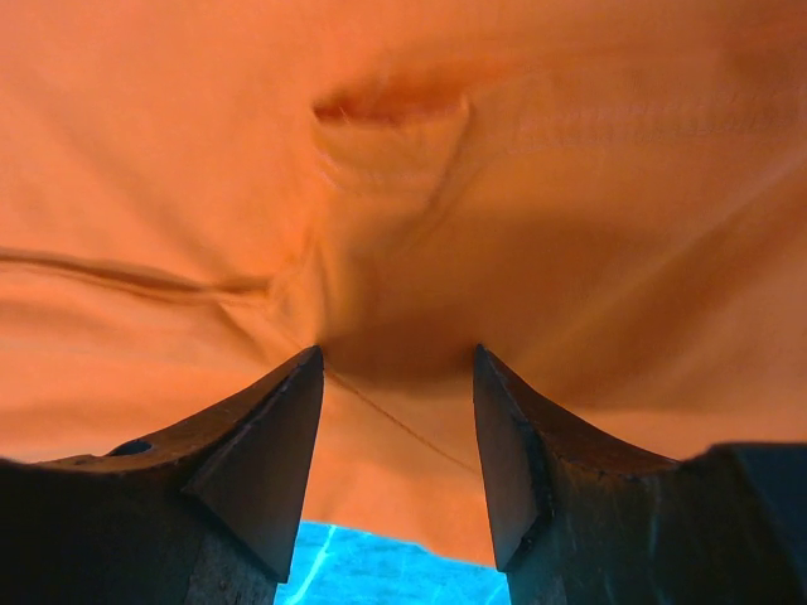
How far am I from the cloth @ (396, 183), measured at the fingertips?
5 centimeters
